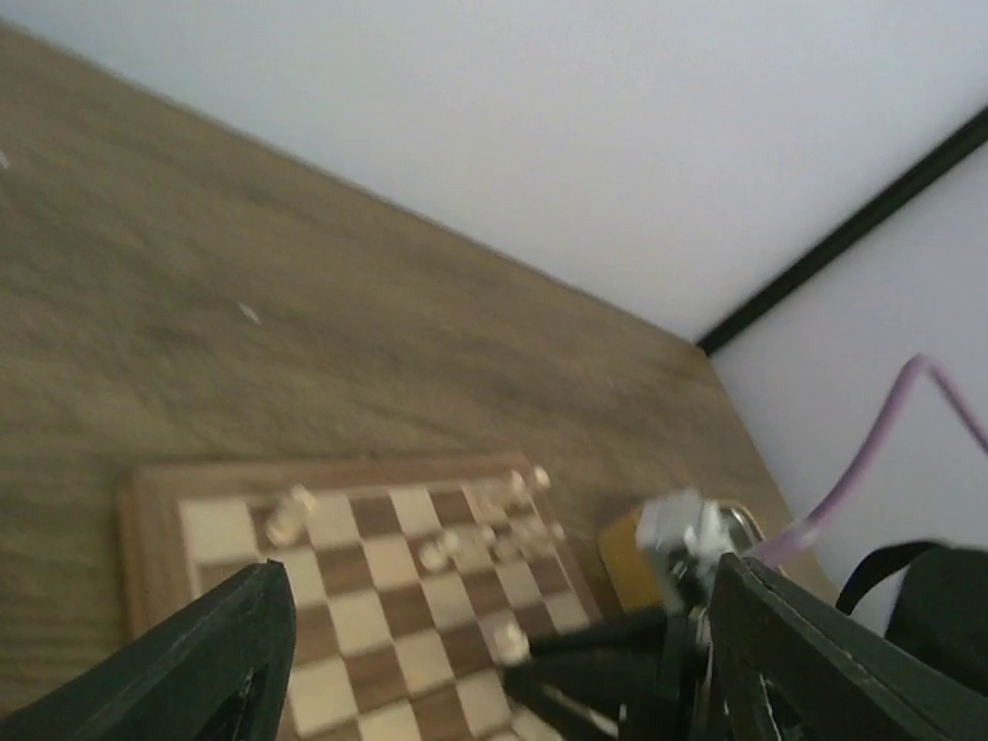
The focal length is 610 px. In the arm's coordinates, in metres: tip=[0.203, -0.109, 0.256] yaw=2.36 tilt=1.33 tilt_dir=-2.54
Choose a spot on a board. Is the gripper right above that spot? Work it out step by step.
Board: pixel (395, 663)
Going straight down, the gripper lands: below the image
Gap right in the image: about 0.096 m
Gap up in the image: about 0.088 m
Image right, in the arm's axes = (cos(yaw), sin(yaw)) = (cos(2.36), sin(2.36)) = (-0.710, 0.704)
Image up, in the arm's axes = (-sin(yaw), cos(yaw)) = (-0.704, -0.710)
Move = gap right * image right + gap up * image up = 0.096 * (-0.710, 0.704) + 0.088 * (-0.704, -0.710) = (-0.130, 0.005) m
Target = tip + move = (0.203, -0.109) + (-0.130, 0.005) = (0.073, -0.104) m
Distance to move = sqrt((-0.130)^2 + 0.005^2) = 0.130 m
Lined up (within 0.02 m)? 0.130 >= 0.02, so no
